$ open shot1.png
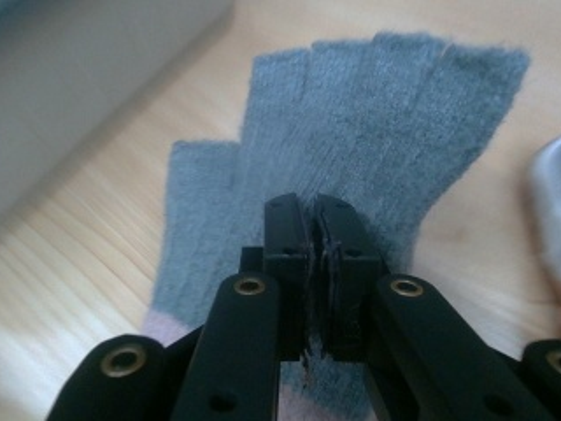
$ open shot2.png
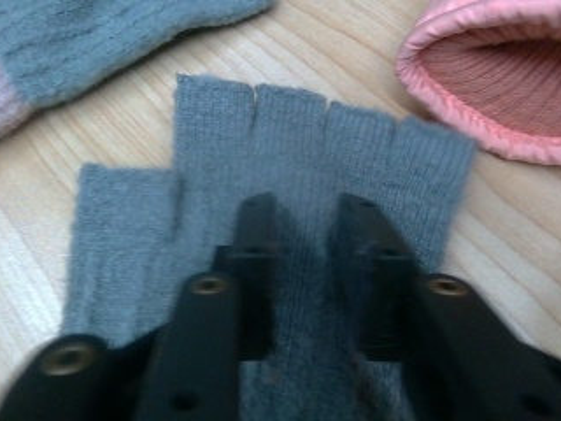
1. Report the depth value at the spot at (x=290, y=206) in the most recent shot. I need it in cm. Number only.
9.6
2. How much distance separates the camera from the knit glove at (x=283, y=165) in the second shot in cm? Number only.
10.0
